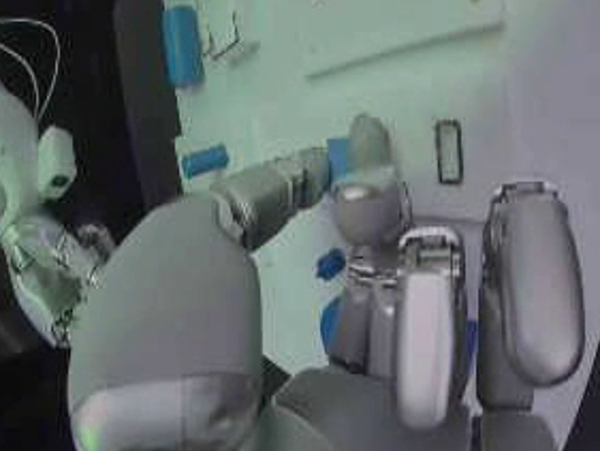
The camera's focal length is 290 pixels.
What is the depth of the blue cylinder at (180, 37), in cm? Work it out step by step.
Actual size ≈ 6.2 cm
Opposite edges: (178, 7), (185, 85)
Size in the image = √((185 − 178)² + (85 − 7)²) = 78 px
Depth = focal length × actual size / size in the image = 290 × 6.2 / 78 = 23.1 cm
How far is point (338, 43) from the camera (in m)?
0.150
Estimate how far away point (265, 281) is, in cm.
27.2
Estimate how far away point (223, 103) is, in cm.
25.1
